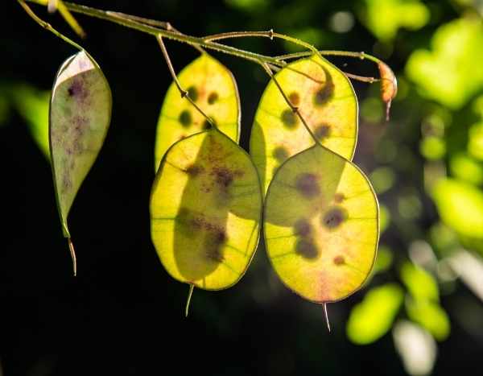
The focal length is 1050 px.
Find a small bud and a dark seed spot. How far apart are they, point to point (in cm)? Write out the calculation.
Small bud: pixel (387, 85), depth ≈ 30.9 cm
Dark seed spot: pixel (215, 245), depth ≈ 29.2 cm
Gap in the image plane ≈ 6.8 cm
Depth gap = 30.9 - 29.2 = 1.7 cm
Straight-line distance = √(gap in the image plane² + depth gap²) = √(6.8² + 1.7²) = 7.0 cm
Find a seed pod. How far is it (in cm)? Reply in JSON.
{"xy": [76, 126], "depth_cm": 29.2}
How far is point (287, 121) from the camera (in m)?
0.311
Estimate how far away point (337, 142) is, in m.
0.305
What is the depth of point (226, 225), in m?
0.291
